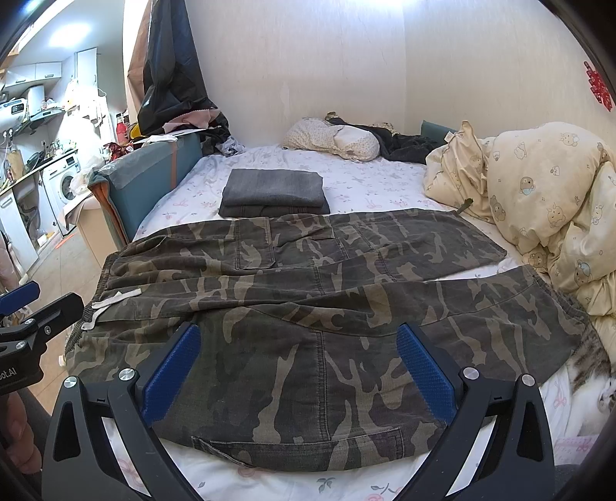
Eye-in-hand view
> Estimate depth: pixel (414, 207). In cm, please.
62.0 cm
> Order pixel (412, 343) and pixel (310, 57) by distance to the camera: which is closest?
pixel (412, 343)
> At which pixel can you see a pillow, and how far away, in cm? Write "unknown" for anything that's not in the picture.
(330, 138), 112.5 cm
